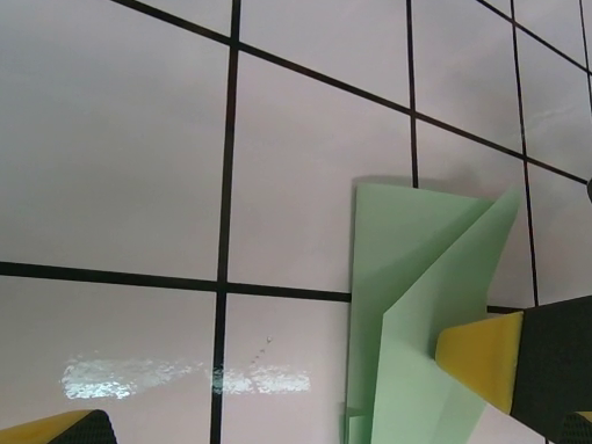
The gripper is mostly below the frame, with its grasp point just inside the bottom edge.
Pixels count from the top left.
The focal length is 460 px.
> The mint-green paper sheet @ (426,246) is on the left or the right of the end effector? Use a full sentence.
To reach the mint-green paper sheet @ (426,246), the hand has to go right.
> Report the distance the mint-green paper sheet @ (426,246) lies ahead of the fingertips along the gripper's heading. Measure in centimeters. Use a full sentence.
The approach depth from the fingertips to the mint-green paper sheet @ (426,246) is about 14.3 centimeters.
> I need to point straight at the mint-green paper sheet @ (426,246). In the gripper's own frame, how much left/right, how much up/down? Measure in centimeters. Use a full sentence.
In the end effector's frame, pointing the fingers straight at the mint-green paper sheet @ (426,246) calls for a shift of 4.6 centimeters to the right and 2.2 centimeters down.
